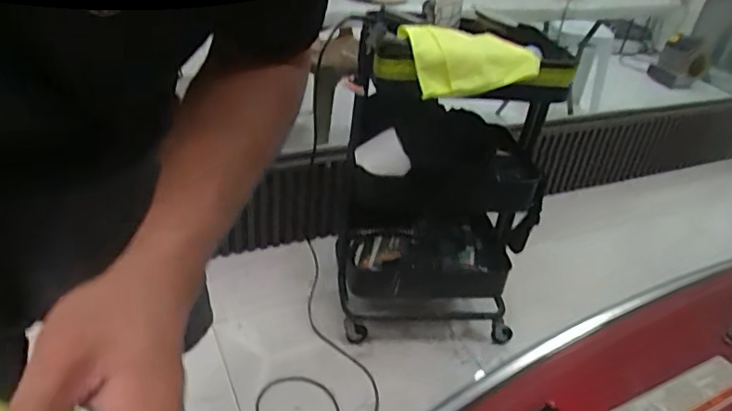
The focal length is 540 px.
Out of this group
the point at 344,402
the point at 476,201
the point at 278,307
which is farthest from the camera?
the point at 476,201

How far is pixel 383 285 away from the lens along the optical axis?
4.637 ft

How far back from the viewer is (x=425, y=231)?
1.661 meters

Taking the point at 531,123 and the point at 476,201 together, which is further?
the point at 476,201

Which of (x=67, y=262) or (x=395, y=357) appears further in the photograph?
(x=395, y=357)

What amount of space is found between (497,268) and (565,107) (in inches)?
59.13

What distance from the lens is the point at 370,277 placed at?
4.775 ft

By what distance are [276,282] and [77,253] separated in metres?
0.957

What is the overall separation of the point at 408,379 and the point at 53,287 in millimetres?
976

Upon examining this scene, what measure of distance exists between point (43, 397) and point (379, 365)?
1.229 meters

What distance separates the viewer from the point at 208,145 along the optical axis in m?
0.362

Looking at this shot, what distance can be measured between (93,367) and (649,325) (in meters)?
0.534

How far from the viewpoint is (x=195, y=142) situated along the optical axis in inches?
14.41

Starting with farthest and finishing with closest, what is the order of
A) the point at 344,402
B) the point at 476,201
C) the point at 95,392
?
the point at 476,201, the point at 344,402, the point at 95,392

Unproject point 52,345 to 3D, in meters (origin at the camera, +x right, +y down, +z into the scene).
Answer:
(-0.136, 0.061, 0.234)

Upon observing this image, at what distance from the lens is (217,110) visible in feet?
1.277

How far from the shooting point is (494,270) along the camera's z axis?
60.03 inches

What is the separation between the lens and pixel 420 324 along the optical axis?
157.9 centimetres

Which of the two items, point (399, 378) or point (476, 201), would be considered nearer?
point (399, 378)

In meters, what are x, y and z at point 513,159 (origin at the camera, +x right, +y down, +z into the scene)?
(0.377, -0.117, 1.384)

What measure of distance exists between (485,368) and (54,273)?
1143 millimetres

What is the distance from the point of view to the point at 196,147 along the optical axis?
1.186 feet

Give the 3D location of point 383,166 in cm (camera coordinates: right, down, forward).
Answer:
(3.8, -8.7, 120.2)
